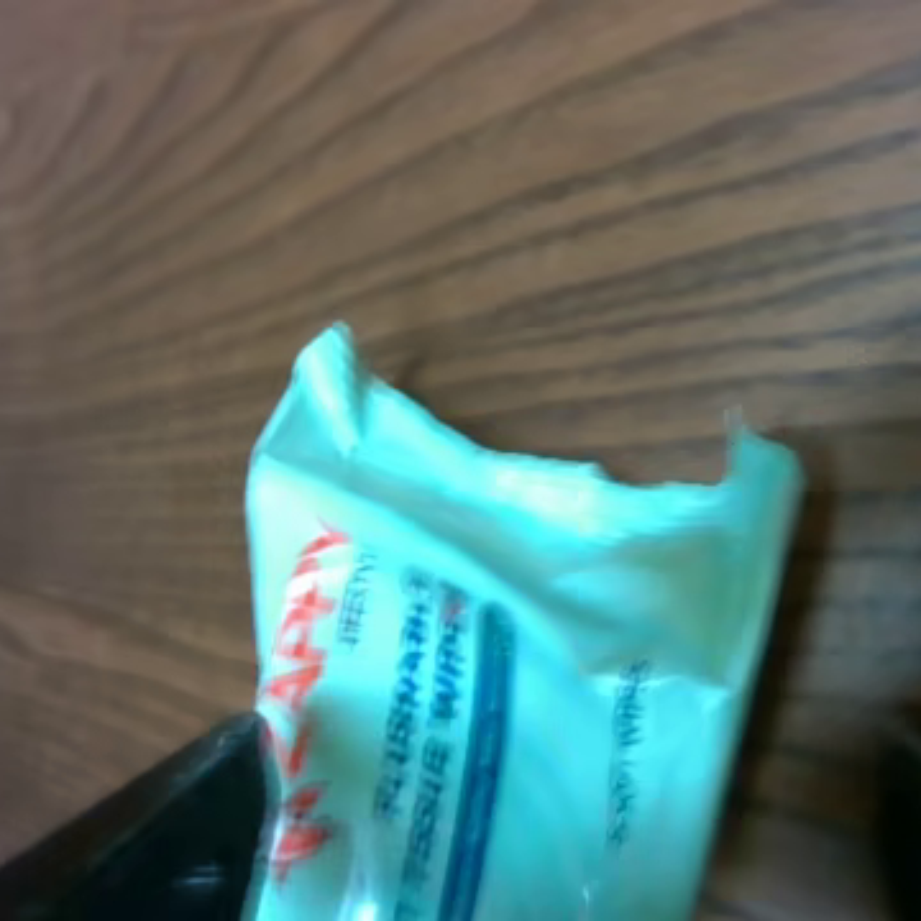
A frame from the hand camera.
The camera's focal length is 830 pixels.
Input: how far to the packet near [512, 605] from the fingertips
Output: 1.9 cm
